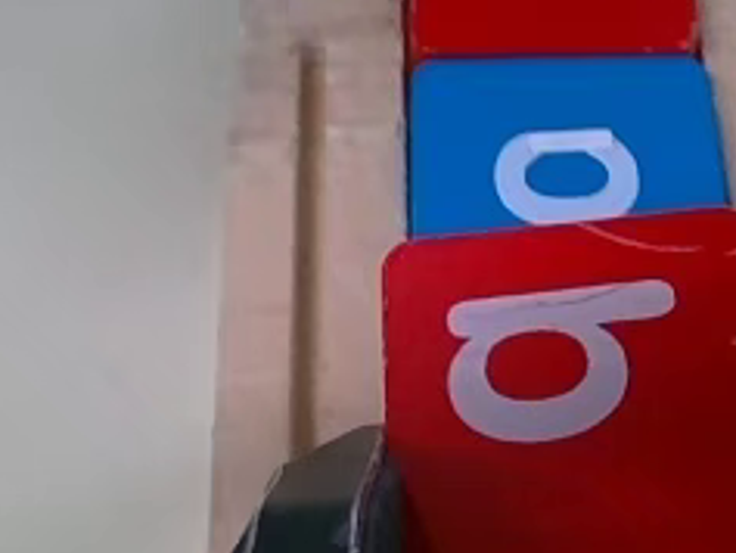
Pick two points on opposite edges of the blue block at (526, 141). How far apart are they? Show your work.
True span ≈ 3.1 cm
Edges: (407, 150), (714, 128)
Apparent span = √((714 - 407)² + (150 - 128)²) = 308 px
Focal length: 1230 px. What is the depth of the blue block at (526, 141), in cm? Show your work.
Distance from the camera = focal length · true span / apparent span = 1230 · 3.1 / 308 = 12.4 cm
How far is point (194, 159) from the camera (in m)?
0.133
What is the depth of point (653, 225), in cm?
10.2
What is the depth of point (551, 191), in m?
0.122
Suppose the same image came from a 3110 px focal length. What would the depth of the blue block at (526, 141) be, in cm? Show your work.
Distance from the camera = focal length · true span / apparent span = 3110 · 3.1 / 308 = 31.3 cm
